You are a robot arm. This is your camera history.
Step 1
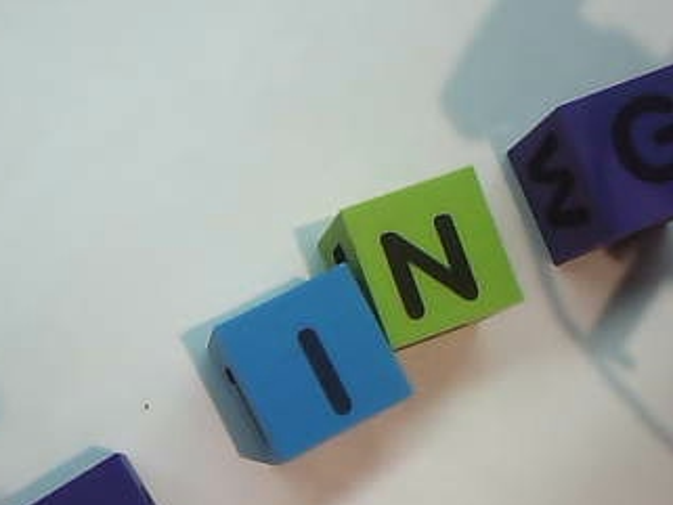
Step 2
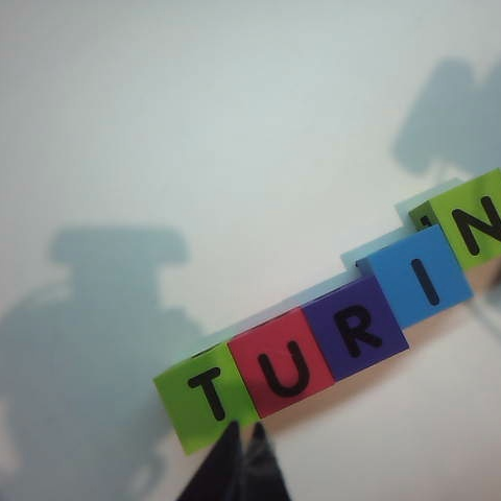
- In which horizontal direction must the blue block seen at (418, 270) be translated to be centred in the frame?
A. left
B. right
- A. left
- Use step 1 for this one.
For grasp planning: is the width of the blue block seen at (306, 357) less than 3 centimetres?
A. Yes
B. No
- B. No
